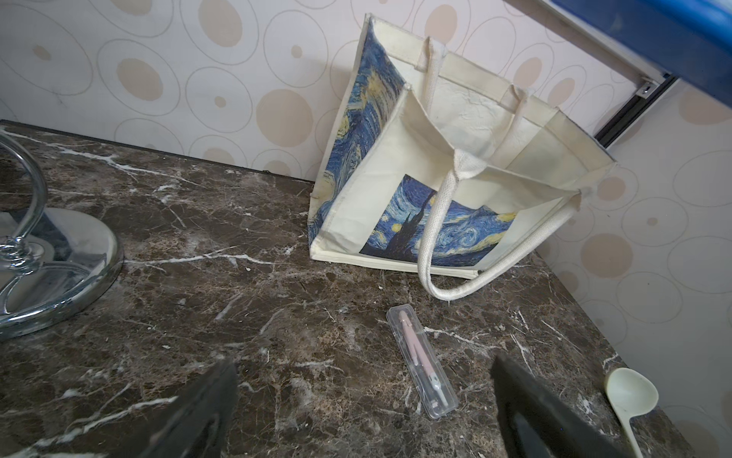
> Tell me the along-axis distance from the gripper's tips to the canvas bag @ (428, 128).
Approx. 18.1 cm.
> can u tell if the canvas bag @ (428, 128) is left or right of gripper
From what I can see, right.
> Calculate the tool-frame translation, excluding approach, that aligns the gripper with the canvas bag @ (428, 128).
Move 5.9 cm right and 5.9 cm up.
